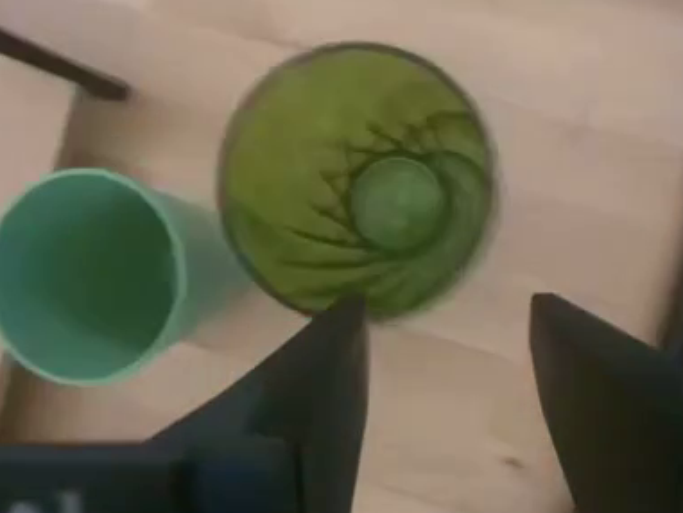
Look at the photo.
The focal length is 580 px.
Pixel (626, 433) vs the green cup at (88, 273): is the first one nearer the camera? Yes
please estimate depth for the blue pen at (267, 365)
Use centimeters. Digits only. Blue pen not visible
